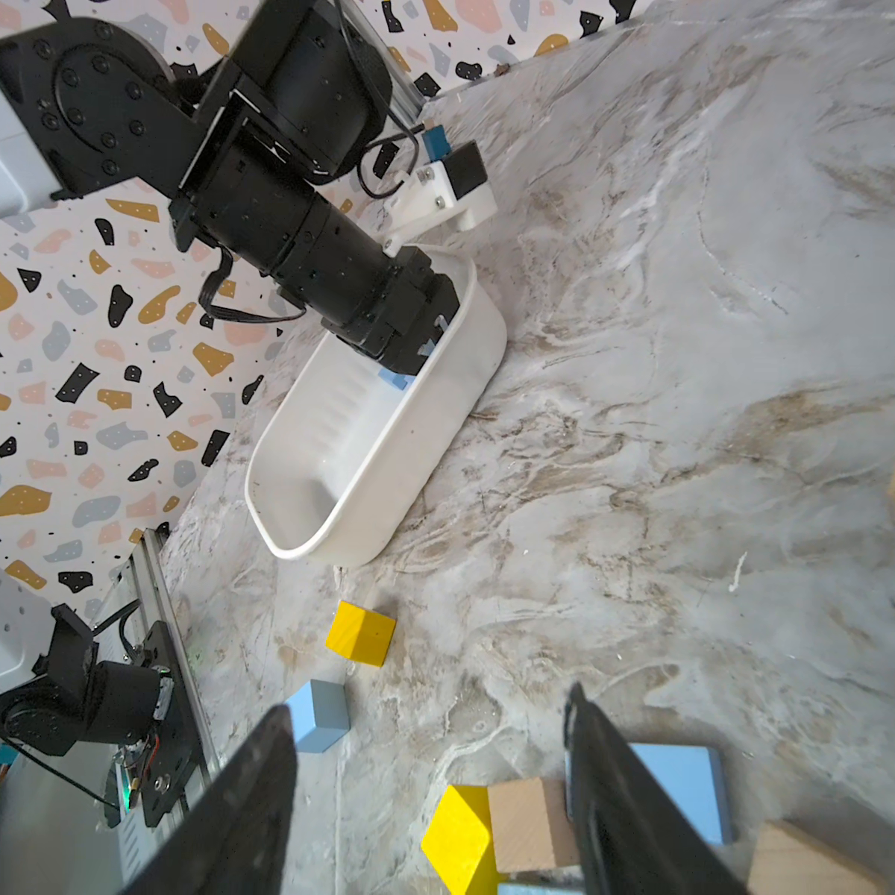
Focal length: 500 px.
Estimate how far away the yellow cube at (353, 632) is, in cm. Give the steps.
Real size: about 4.0 cm
Opposite edges: (332, 625), (388, 645)
Size in pixels = sqrt((388 - 332)^2 + (645 - 625)^2) = 59 px
Depth = focal length * real size / size in pixels = 500 * 4.0 / 59 = 33.9 cm
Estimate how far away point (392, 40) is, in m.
0.711
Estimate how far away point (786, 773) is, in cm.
18.5
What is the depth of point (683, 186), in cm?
33.9
